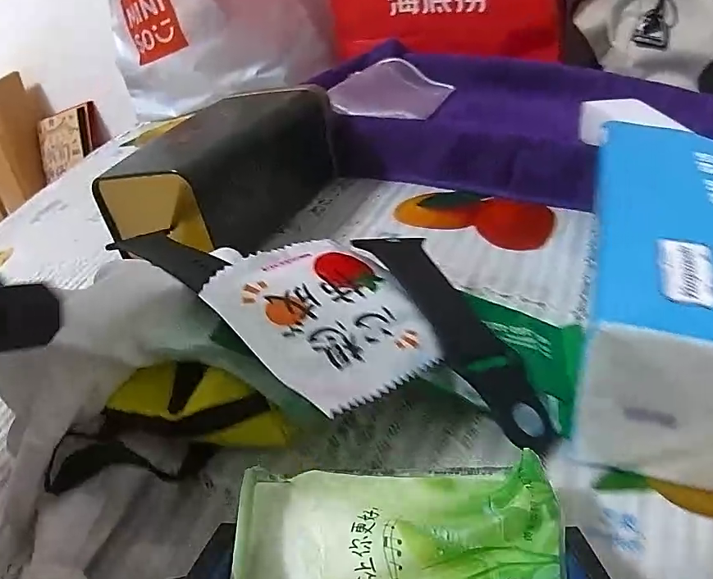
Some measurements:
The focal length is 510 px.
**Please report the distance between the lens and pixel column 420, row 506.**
0.097m

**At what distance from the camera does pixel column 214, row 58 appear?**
0.476m

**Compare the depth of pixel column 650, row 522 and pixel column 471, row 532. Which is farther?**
pixel column 650, row 522

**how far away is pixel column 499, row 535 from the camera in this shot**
0.089m

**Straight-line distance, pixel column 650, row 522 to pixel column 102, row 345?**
0.176m

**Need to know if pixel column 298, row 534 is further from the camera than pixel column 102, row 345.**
nope

